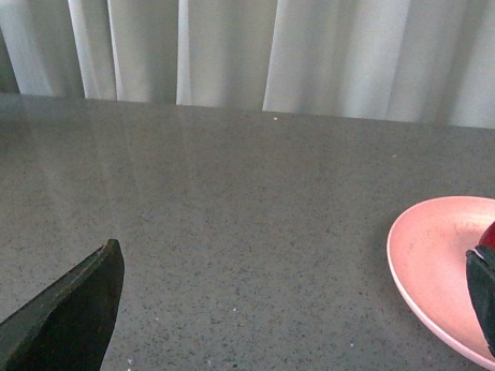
**Question:** Is the plate seen at column 432, row 234 on the left or right of the gripper as seen in the photo?
**Answer:** Right

**Question:** Measured only along the gripper's pointing direction, how far away from the fingertips is the plate seen at column 432, row 234? Use centimeters.
**Answer:** 28.5 centimetres

